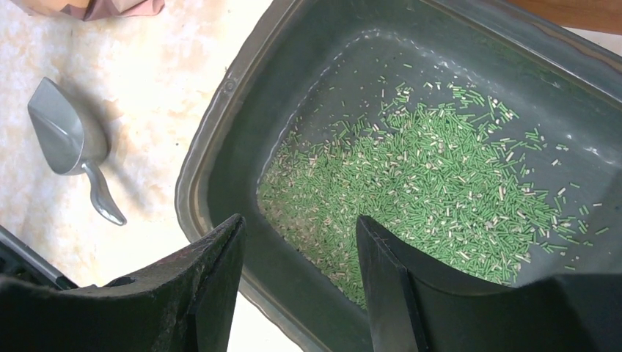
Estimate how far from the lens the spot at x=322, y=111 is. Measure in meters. Around 0.298 m.
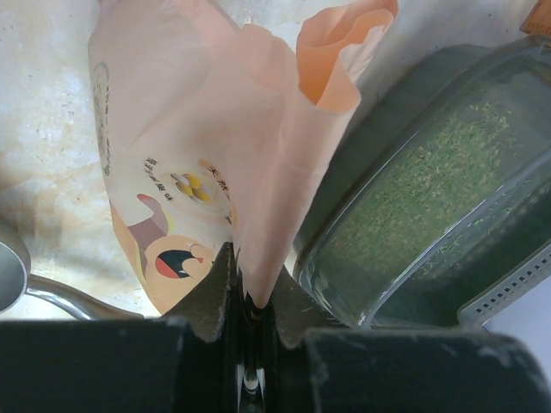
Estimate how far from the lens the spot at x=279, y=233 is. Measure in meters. Around 0.091 m.
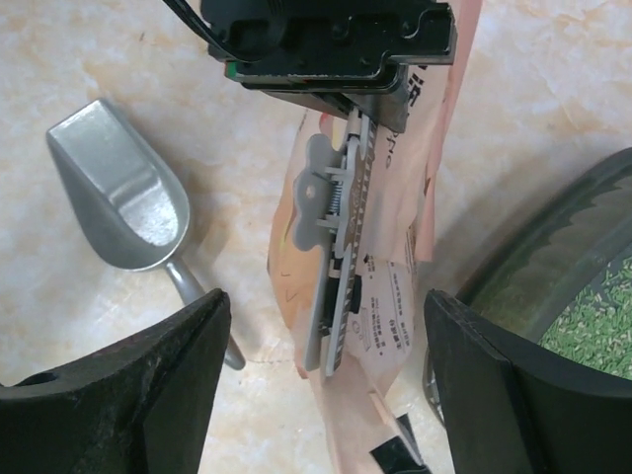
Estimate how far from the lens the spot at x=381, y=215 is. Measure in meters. Around 0.217 m.
